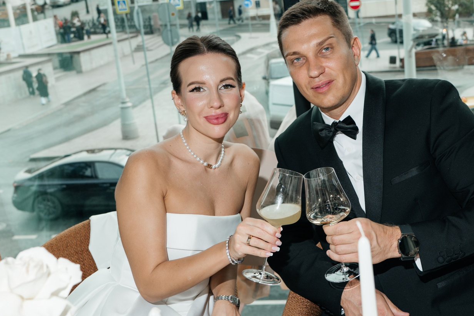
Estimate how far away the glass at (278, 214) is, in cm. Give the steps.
Endpoints: (286, 169), (262, 283)
True size ≈ 22.4 cm
Size in the image = √((286 − 262)² + (283 − 169)²) = 116 px
Focal length ≈ 650 px
Distance = focal length × true size ÷ size in the image = 650 × 22.4 ÷ 116 = 125.5 cm
